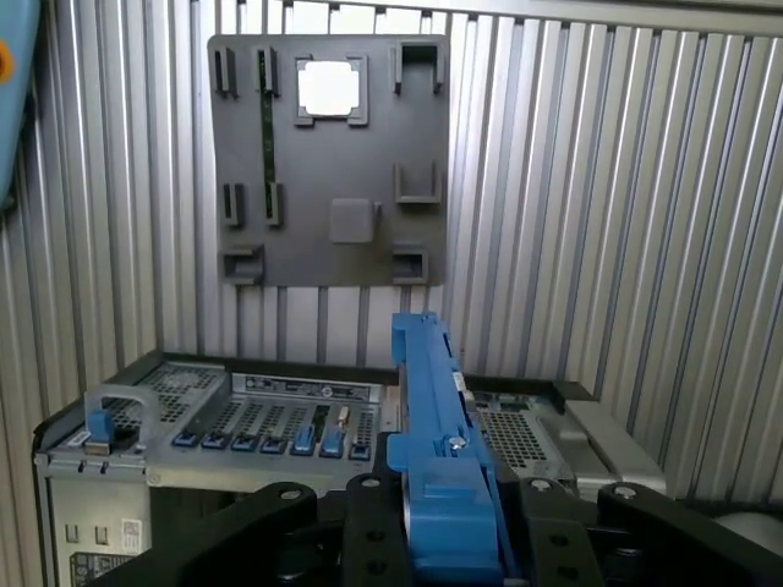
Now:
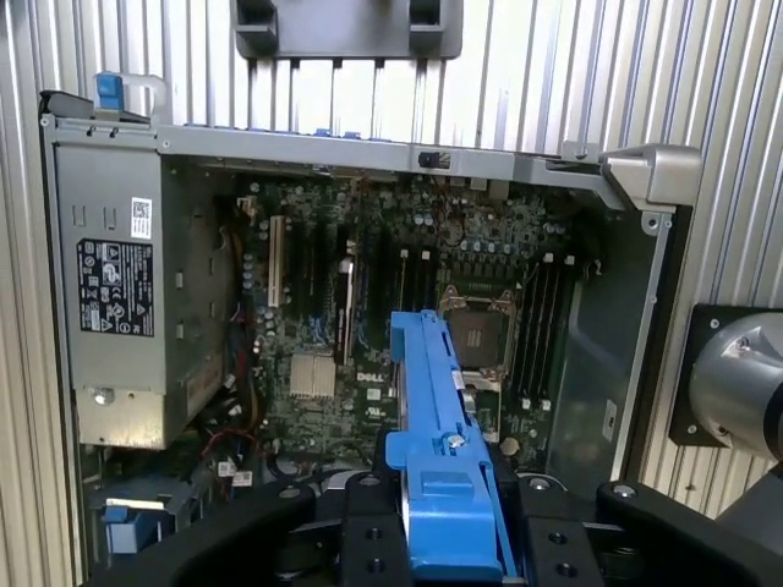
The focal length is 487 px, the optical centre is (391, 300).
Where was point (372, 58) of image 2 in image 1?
[357, 284]
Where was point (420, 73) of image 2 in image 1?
[404, 297]
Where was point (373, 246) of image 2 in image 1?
hidden
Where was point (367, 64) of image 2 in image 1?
[353, 290]
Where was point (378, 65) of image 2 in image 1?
[363, 291]
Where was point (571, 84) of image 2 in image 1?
[554, 307]
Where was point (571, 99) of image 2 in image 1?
[554, 320]
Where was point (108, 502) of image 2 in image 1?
out of view
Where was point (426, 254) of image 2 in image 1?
hidden
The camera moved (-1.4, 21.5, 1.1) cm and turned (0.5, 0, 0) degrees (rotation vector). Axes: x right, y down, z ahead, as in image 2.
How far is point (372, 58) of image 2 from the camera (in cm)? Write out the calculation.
Match in image 1: (357, 284)
Lens distortion: small
Corrected for the turn = (357, 284) rotated by (-0.5, 0, 0) degrees = (357, 288)
Disparity in y = 288 − 58 = 230 px
Pixels from centre = 288 − 300 = -12 px
Depth = (focal length × move down − pixels from centre × move ahead) / disparity = (487 × 21.5 − (-12) × 1.1) / 230 = (10470.5 − (-13.2)) / 230 = 10483.7 / 230 = 45.6 cm
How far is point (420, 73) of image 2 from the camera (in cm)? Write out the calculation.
Match in image 1: (404, 297)
Lens distortion: small
Corrected for the turn = (404, 297) rotated by (-0.5, 0, 0) degrees = (404, 301)
Disparity in y = 301 − 73 = 228 px
Pixels from centre = 301 − 300 = 1 px
Depth = (focal length × move down − pixels from centre × move ahead) / disparity = (487 × 21.5 − 1 × 1.1) / 228 = (10470.5 − 1.1) / 228 = 10469.4 / 228 = 45.9 cm
